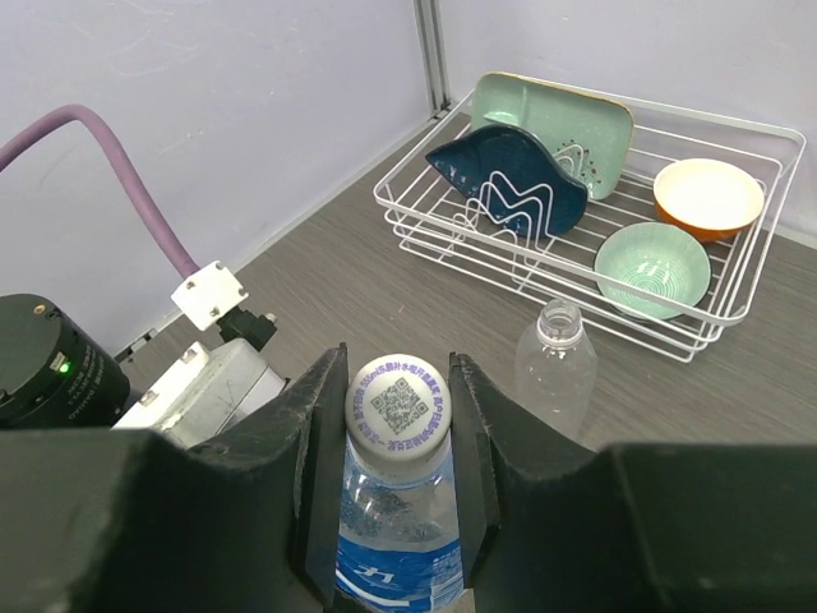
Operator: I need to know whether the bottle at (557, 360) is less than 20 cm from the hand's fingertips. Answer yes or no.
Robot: No
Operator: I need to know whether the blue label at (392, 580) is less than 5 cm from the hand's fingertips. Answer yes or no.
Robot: No
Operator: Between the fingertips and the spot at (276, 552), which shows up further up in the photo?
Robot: The fingertips
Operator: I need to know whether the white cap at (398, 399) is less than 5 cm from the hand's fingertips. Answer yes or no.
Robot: Yes
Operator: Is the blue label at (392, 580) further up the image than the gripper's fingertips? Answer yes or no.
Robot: No
